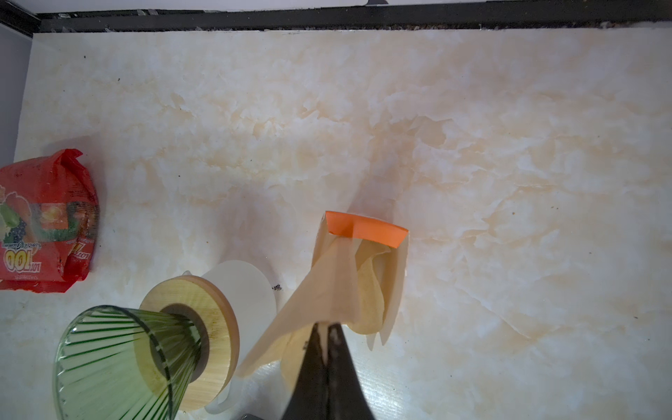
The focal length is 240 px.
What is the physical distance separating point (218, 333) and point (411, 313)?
0.597 feet

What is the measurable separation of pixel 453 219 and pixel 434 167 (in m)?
0.053

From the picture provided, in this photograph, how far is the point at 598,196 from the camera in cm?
20.7

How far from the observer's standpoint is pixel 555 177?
21.6cm

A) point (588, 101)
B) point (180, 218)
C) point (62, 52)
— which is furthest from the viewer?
point (62, 52)

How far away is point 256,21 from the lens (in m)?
0.316

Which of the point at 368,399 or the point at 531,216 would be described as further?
the point at 368,399

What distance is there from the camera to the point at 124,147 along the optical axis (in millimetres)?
350

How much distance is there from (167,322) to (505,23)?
1.283 feet

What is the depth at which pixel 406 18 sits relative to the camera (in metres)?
0.266

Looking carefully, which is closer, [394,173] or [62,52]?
[394,173]

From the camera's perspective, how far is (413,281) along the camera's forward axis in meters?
0.242

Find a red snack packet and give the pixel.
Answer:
[44,218]

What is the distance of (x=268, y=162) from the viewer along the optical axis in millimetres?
290

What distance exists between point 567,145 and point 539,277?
115 millimetres

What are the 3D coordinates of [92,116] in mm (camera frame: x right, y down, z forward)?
(-367, -121, 370)

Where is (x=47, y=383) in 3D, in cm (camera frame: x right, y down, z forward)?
(-44.1, 27.4, 37.3)

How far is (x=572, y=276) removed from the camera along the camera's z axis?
0.209m

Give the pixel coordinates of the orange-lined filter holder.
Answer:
[363, 231]
